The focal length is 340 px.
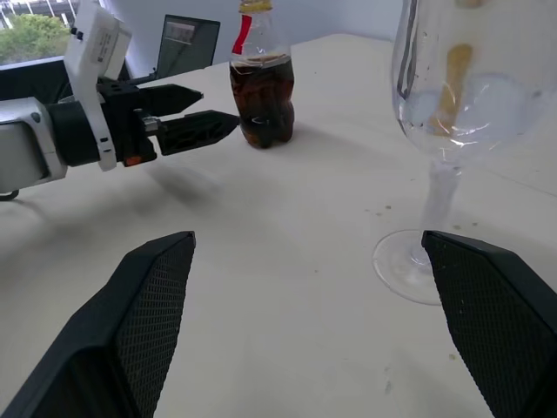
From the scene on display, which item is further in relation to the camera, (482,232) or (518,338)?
(482,232)

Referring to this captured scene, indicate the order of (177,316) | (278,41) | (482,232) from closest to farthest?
(177,316), (482,232), (278,41)

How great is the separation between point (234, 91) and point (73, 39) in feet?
0.516

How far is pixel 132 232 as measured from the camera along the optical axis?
30.2cm

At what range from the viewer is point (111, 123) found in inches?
10.91

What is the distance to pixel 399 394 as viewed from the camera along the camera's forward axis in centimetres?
17.1

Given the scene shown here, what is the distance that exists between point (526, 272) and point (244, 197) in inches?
10.72

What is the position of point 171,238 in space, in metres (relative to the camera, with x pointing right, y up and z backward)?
(-0.028, -0.008, -0.095)

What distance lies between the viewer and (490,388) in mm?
72

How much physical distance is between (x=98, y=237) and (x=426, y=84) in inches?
10.96

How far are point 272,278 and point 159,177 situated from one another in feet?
0.650

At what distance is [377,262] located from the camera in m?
0.245

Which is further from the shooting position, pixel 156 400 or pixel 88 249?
pixel 88 249

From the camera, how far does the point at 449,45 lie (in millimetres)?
140

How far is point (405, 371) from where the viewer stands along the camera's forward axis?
18.0 centimetres

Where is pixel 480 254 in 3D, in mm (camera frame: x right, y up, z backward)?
(47, -11, -78)

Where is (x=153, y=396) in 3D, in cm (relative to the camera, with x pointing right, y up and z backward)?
(-2.5, -3.9, -7.1)

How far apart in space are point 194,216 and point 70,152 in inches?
4.34

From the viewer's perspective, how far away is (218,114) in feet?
1.006

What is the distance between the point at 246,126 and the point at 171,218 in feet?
0.459

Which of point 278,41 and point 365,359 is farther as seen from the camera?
point 278,41

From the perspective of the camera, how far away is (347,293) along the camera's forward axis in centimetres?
22.7

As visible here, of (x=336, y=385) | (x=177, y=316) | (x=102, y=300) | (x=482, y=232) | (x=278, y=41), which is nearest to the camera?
(x=102, y=300)
